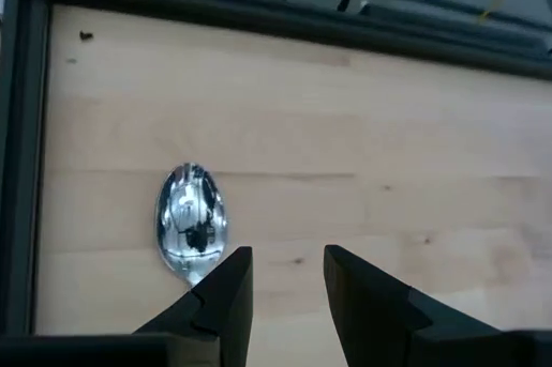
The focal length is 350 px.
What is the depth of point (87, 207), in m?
0.20
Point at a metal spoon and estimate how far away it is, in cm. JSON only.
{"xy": [190, 207], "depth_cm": 20.5}
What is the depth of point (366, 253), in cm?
25.1
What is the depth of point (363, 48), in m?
0.31
